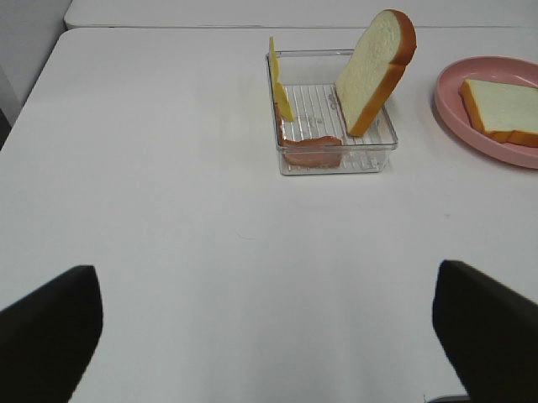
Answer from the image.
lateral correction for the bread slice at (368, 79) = Right.
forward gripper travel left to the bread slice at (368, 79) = 39.7 centimetres.
